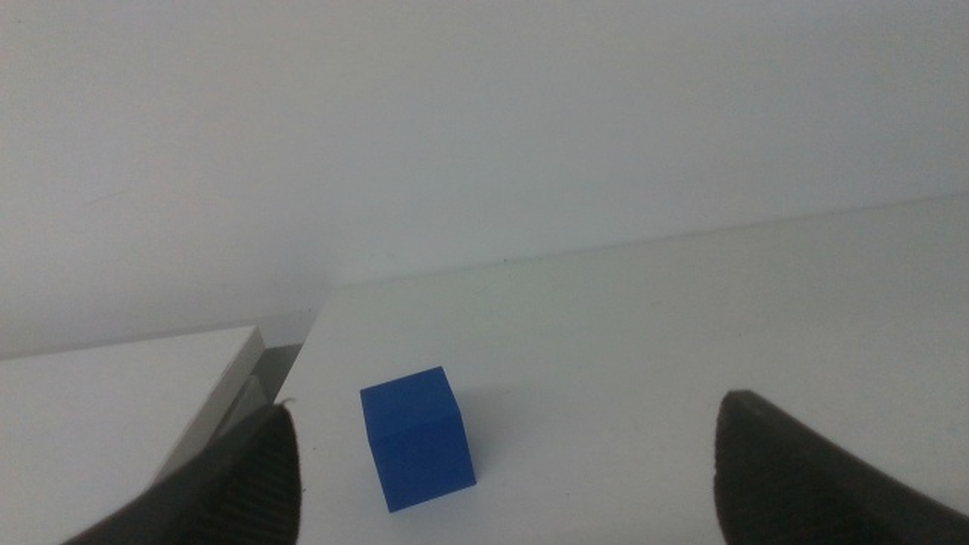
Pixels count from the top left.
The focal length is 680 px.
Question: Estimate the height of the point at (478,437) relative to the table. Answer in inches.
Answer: 0.0 inches

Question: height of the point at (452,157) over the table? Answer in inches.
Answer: 4.3 inches

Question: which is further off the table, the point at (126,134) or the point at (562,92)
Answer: The point at (126,134)

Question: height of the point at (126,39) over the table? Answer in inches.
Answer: 9.9 inches

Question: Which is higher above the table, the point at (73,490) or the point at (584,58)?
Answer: The point at (584,58)

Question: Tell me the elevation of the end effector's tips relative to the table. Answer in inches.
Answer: 7.5 inches

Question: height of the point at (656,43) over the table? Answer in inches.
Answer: 6.9 inches

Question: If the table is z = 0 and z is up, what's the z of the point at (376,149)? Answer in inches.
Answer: 5.0 inches

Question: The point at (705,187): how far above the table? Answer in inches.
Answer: 1.7 inches

